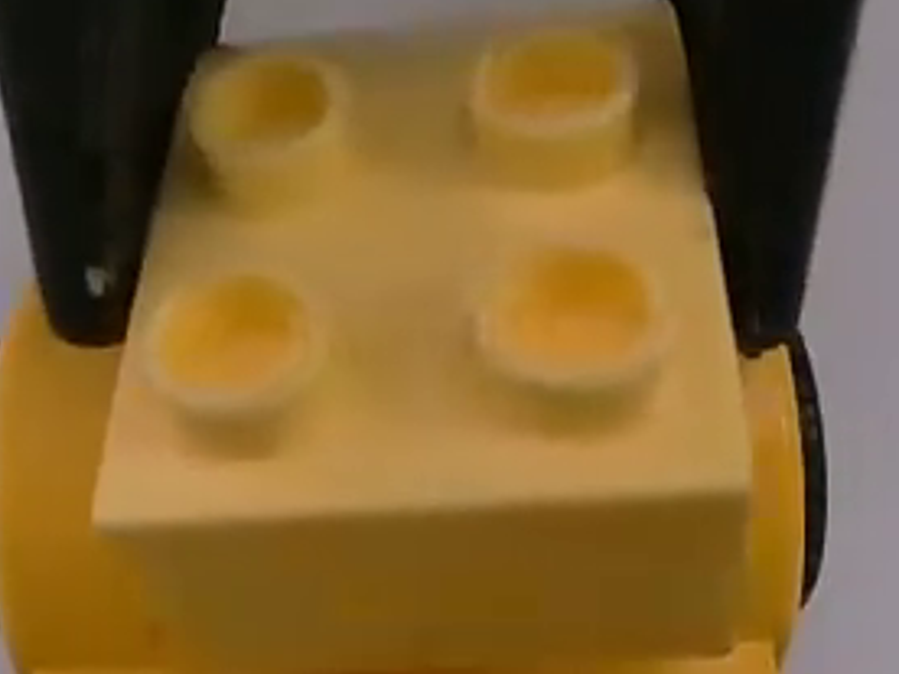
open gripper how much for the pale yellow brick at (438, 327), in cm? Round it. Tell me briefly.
To fit around the pale yellow brick at (438, 327), the fingers should spread 3 cm.
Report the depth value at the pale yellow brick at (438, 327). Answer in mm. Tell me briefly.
The depth of the pale yellow brick at (438, 327) is 67 mm.
